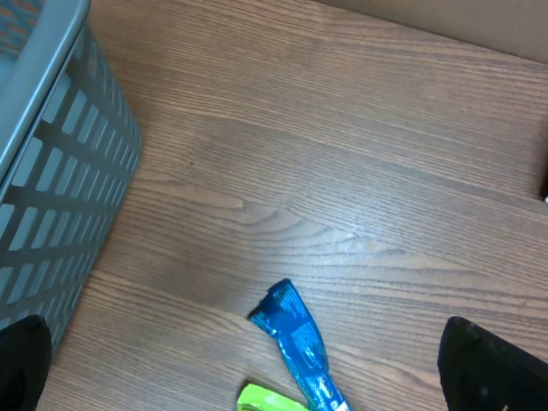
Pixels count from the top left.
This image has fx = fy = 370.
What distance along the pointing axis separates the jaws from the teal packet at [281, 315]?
approximately 22.2 cm
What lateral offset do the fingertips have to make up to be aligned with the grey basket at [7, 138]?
left 9.4 cm
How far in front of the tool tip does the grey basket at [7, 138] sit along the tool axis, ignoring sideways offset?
approximately 7.6 cm
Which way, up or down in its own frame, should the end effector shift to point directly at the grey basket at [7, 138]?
up
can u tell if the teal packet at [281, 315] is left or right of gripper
right
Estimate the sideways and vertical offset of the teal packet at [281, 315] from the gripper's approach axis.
right 4.3 cm, then down 19.6 cm
